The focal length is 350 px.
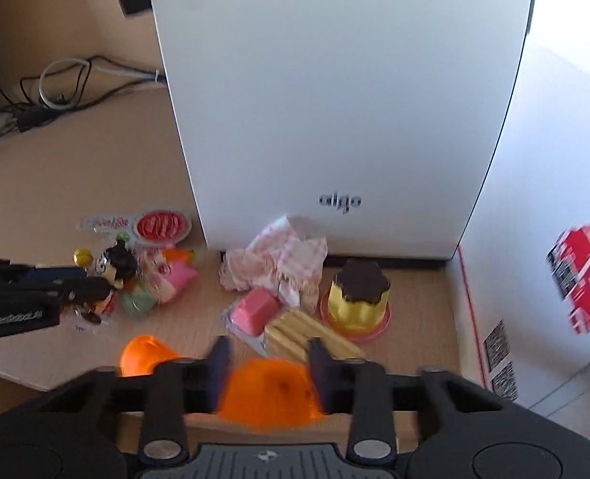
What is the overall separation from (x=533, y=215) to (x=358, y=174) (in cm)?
10.9

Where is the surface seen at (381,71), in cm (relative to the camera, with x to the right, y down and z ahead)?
(4.6, -8.7, 16.8)

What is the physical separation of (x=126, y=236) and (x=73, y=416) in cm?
29.9

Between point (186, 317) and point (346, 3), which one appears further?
point (186, 317)

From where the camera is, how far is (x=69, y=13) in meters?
0.468

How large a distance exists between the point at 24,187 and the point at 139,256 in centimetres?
31.0

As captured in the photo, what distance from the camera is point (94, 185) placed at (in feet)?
1.305

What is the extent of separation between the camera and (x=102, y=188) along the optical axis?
0.394 m

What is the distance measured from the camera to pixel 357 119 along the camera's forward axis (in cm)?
19.0

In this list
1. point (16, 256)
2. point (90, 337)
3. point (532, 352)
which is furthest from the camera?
point (16, 256)

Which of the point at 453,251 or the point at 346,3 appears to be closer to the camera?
the point at 346,3

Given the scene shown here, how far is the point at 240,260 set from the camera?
0.848 ft

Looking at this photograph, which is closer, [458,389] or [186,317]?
[458,389]

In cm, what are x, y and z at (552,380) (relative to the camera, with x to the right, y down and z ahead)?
(11.5, 5.9, 11.8)

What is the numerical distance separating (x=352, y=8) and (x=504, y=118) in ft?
0.347

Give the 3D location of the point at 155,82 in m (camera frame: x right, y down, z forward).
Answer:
(-0.256, -0.302, 0.591)

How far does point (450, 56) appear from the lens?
155 millimetres

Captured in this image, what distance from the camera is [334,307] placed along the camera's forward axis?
248mm

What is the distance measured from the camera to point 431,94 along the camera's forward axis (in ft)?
0.567

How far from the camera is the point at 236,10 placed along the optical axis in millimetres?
148

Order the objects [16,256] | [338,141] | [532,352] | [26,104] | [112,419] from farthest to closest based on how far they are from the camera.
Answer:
[26,104] > [16,256] > [338,141] > [532,352] > [112,419]

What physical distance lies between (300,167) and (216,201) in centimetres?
6.4

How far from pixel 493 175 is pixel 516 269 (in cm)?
6.6
